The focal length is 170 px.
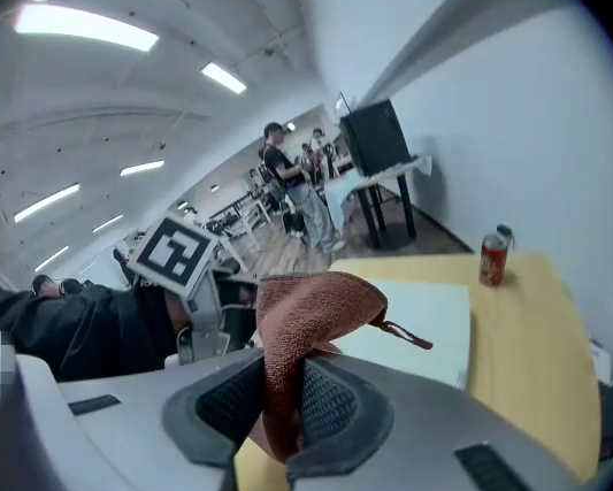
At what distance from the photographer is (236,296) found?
16.4cm

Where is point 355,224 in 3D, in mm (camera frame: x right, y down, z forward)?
(719, -304, 2510)

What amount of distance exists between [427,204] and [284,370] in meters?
2.147

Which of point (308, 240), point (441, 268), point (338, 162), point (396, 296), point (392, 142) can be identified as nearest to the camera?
point (396, 296)

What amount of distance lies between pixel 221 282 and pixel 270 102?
4.790m

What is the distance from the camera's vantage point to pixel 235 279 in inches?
6.52

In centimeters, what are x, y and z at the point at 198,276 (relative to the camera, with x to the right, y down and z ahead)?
(-9.3, 2.6, 13.1)

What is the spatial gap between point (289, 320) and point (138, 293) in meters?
0.150

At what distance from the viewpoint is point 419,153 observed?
57.61 inches

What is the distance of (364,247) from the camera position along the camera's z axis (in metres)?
1.919

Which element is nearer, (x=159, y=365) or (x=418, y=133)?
(x=159, y=365)

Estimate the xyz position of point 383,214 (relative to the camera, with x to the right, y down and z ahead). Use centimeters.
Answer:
(110.3, -45.0, 241.5)

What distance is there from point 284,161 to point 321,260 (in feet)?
3.853

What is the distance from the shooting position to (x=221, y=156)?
158.34 inches

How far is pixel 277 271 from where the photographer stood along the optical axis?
2.254 metres

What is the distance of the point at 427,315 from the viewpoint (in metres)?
0.237

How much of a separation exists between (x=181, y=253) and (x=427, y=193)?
82.36 inches

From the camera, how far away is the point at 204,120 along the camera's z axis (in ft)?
11.350

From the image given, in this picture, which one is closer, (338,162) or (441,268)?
(441,268)

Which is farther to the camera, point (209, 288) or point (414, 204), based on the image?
point (414, 204)

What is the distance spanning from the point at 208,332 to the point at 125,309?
0.281ft

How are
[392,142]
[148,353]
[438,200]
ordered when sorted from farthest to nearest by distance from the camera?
[438,200] → [392,142] → [148,353]

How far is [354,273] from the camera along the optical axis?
0.499 meters
